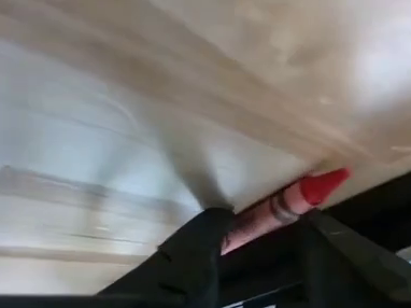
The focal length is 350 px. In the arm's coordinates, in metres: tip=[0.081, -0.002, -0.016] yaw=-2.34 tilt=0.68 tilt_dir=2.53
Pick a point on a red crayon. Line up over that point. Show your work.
Red crayon: at (283, 204)
Going straight down, the gripper lands at: (265, 225)
Offset right in the picture: about 0.004 m
Offset up in the picture: about 0.018 m
Picture right, in the arm's axes = (cos(yaw), sin(yaw)) = (cos(-2.34), sin(-2.34)) = (-0.696, -0.718)
Picture up, in the arm's axes = (-sin(yaw), cos(yaw)) = (0.718, -0.696)
Move = offset right * picture right + offset up * picture up = 0.004 * (-0.696, -0.718) + 0.018 * (0.718, -0.696) = (0.010, -0.015) m
New position = tip + move = (0.081, -0.002) + (0.010, -0.015) = (0.091, -0.017) m
Length of the move = sqrt(0.010^2 + (-0.015)^2) = 0.018 m
Lined up already (within 0.02 m)? 0.018 < 0.02, so yes
